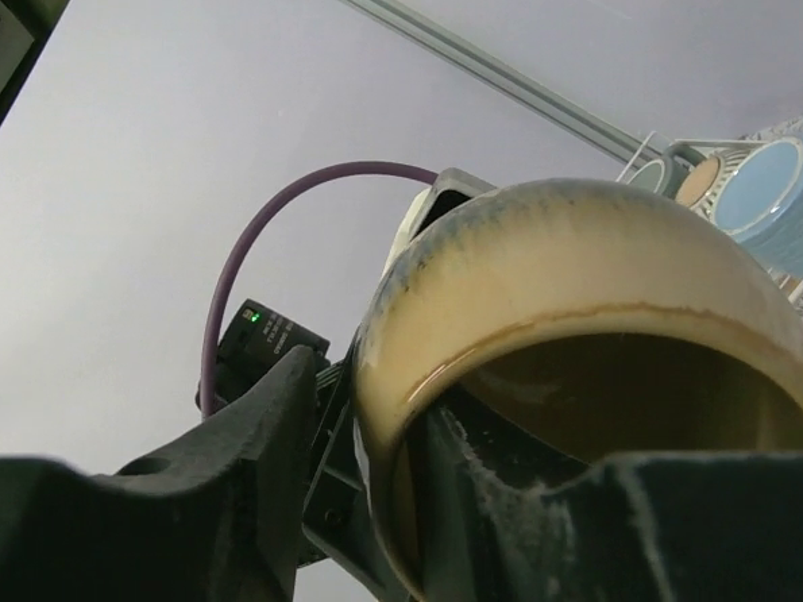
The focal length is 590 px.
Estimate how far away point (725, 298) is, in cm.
9.3
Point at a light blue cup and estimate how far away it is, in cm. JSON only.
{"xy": [795, 193], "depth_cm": 42.8}
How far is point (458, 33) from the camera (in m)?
0.867
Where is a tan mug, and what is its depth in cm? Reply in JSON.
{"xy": [572, 301], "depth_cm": 9.2}
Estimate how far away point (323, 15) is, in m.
0.877
